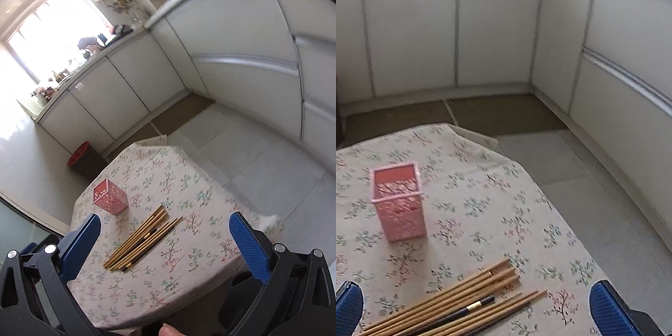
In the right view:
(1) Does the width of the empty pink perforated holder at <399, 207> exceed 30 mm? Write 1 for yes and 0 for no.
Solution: 1
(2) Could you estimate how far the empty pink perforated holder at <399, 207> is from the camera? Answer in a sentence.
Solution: The estimated depth of the empty pink perforated holder at <399, 207> from the camera is 362 mm.
